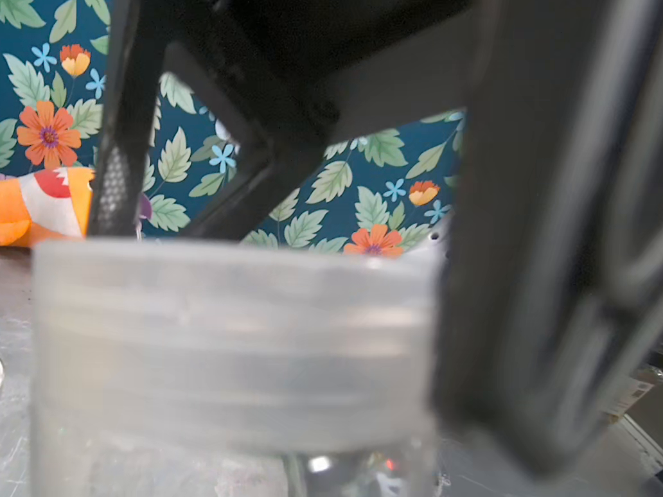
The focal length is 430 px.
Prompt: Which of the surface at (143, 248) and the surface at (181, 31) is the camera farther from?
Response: It's the surface at (181, 31).

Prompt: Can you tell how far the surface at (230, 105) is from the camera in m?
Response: About 0.114 m from the camera.

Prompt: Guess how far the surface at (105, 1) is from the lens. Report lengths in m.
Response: 0.497 m from the camera.

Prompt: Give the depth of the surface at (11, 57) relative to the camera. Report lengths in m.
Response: 0.486 m from the camera.

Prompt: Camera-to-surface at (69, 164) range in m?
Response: It's roughly 0.556 m from the lens.

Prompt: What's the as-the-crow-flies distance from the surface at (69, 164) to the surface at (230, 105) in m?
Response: I'd say 0.565 m.

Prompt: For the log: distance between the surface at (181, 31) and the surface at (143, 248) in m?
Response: ~0.080 m

